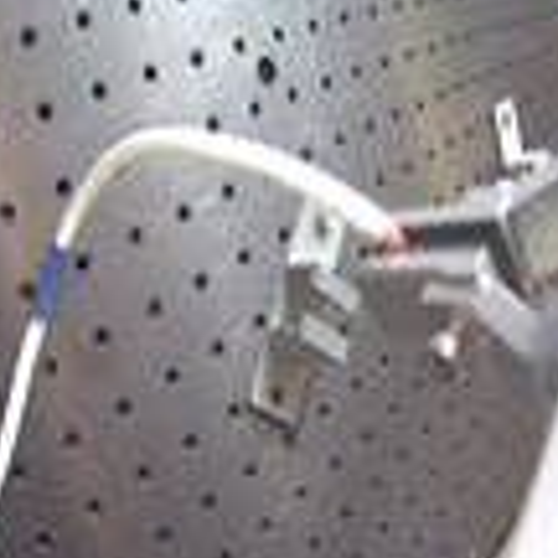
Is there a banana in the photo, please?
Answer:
No, there is no banana in the photo.
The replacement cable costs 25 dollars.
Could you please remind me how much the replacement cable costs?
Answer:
The replacement cable costs 25 dollars.
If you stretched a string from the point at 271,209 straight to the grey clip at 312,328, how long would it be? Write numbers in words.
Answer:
fifty-one millimetres
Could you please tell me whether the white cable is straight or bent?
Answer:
Bent in a curve
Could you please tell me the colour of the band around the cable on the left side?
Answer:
Blue
